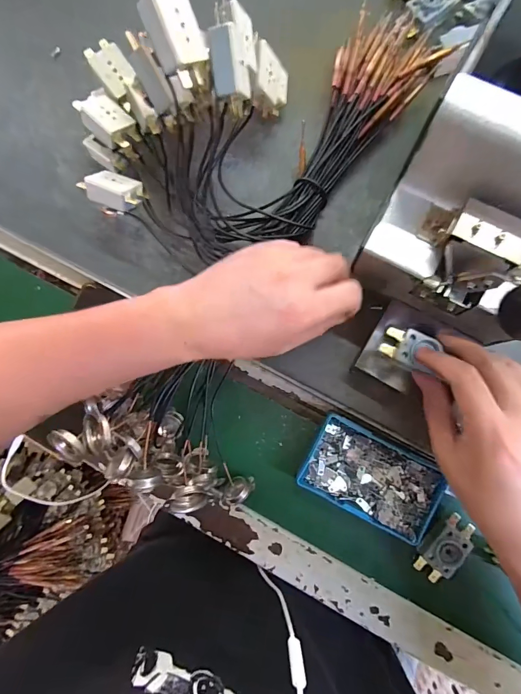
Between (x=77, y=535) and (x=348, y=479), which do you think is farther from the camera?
(x=77, y=535)

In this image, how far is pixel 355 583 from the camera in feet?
1.100

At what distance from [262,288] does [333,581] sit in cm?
27.5

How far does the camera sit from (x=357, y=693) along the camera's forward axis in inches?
10.49

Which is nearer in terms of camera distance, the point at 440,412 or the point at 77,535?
the point at 440,412

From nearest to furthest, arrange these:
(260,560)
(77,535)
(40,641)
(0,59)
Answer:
(40,641), (260,560), (0,59), (77,535)

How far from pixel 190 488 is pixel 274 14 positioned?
98.8 centimetres

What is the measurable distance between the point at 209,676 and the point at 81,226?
37.7cm

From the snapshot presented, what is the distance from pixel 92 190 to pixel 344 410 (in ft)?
0.934

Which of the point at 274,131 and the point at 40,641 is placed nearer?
the point at 40,641

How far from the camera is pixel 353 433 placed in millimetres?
337

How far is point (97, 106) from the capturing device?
1.022 ft

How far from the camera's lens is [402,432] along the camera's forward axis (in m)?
0.323

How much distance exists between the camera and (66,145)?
38.4cm

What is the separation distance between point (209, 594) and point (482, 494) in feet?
0.768

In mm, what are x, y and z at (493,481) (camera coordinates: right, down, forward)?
(142, 82, 226)

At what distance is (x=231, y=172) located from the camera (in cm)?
35.4

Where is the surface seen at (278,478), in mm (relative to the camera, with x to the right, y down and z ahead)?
(17, 127, 356)

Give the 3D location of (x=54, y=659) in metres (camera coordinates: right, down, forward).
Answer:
(-0.112, 0.169, 0.201)

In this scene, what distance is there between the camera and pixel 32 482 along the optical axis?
0.598 meters

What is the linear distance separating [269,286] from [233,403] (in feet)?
0.501

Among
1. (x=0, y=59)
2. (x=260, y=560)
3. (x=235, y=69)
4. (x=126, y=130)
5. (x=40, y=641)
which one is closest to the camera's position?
(x=40, y=641)

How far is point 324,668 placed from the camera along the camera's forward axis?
0.887 feet
